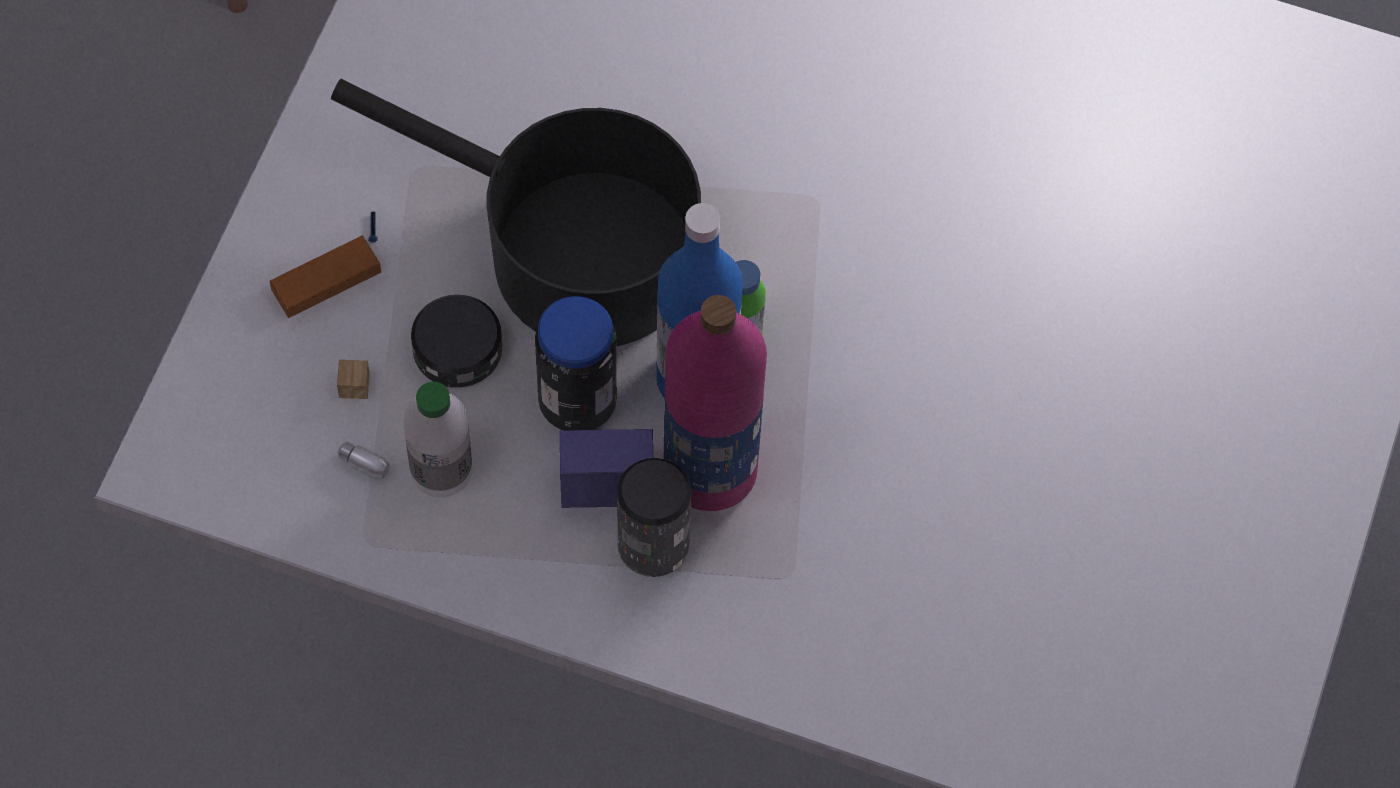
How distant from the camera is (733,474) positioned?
2992 millimetres

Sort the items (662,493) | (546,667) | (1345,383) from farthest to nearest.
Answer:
(546,667)
(1345,383)
(662,493)

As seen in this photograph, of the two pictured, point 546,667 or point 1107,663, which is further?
point 546,667

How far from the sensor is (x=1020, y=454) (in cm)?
308.6

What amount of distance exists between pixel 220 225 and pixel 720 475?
1432 mm

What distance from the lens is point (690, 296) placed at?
2917mm

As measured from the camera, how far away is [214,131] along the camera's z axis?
4299 millimetres

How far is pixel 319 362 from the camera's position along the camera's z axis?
10.219ft

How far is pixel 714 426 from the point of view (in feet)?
9.49

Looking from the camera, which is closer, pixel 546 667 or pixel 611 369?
pixel 611 369

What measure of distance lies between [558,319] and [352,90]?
12.28 inches

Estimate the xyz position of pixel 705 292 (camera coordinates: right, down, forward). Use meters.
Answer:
(0.005, -0.090, 2.913)

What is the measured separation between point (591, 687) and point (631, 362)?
0.92 m

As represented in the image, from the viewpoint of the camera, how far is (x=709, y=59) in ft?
10.75

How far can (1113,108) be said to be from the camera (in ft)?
10.69

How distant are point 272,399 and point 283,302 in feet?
0.31

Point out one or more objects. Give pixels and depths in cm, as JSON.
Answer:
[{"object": "bottle", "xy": [438, 441], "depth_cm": 295.6}, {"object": "jar", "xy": [576, 364], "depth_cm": 296.2}]

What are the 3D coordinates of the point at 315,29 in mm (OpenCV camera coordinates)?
(-510, -483, 4373)
